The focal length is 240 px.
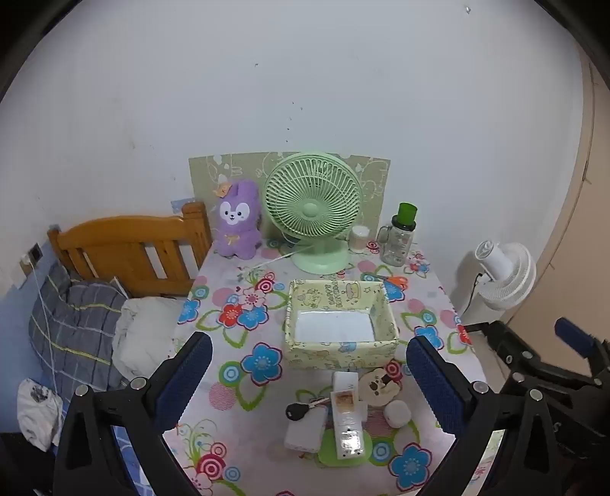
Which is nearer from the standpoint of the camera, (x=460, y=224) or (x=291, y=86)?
(x=291, y=86)

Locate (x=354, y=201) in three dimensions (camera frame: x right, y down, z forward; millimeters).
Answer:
(98, -137, 475)

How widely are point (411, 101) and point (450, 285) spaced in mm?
834

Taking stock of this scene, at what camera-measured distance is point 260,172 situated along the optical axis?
63.2cm

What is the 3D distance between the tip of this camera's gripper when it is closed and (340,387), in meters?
0.309

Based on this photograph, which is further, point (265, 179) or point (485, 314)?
point (485, 314)

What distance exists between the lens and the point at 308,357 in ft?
1.266

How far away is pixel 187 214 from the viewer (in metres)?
0.653

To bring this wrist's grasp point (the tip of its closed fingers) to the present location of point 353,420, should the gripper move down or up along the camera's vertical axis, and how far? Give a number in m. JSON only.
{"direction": "down", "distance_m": 0.209}

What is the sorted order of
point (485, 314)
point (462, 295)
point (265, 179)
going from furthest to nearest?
point (485, 314), point (462, 295), point (265, 179)

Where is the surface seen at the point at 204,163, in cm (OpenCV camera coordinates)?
(-30.6, -30.5, 59.8)

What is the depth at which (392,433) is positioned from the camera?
12.65 inches

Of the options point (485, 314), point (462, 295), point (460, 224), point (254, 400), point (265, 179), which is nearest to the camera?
point (254, 400)

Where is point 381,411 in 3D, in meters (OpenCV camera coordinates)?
(0.135, 0.267, 0.358)

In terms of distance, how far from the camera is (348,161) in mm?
622

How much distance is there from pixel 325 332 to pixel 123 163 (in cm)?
81.6

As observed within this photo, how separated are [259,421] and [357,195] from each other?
1.573 ft

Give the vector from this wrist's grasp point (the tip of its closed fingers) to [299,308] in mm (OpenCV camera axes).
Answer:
(-18, 60, 392)

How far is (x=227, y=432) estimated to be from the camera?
0.316 m

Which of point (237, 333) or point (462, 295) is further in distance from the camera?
point (462, 295)

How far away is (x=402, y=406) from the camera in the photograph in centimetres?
34.8

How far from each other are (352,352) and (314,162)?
1.174 ft

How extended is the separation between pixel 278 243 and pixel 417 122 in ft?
1.908

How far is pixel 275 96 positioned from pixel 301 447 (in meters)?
0.758

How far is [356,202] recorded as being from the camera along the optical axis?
476 millimetres

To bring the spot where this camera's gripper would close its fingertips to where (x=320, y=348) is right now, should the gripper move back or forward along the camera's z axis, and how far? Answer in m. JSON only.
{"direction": "forward", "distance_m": 0.233}

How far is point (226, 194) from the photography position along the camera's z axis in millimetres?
620
